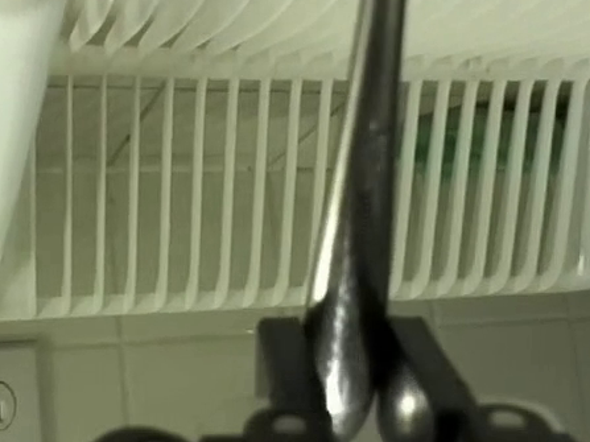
Q: Point (181, 354) or point (265, 222): which one is nearer the camera? Tell me briefly.
A: I'd say point (265, 222).
Q: I'd like to know the distance between point (254, 115) and point (262, 260). Tell me briefly.
A: Close to 6.9cm.
Q: I'd like to know the distance between point (543, 57) and point (181, 354). Tell me briefly.
A: About 28.5cm, straight-line.
Q: Depth reading at point (543, 57)? Tell me briefly.
A: Somewhere near 46.8cm.
Q: Give me the direct distance from point (194, 277) to point (265, 222). Tell me briefly.
A: Straight line: 4.8cm.
Q: What depth would a depth sensor at the camera report for point (262, 260)? Tell me briefly.
A: Somewhere near 46.6cm.
Q: What's the distance to point (254, 115) from the camera position? Tell me briefly.
A: Estimated at 46.4cm.
Q: What's the distance to point (194, 277) from the camera position? Tell me briefly.
A: Approximately 44.8cm.
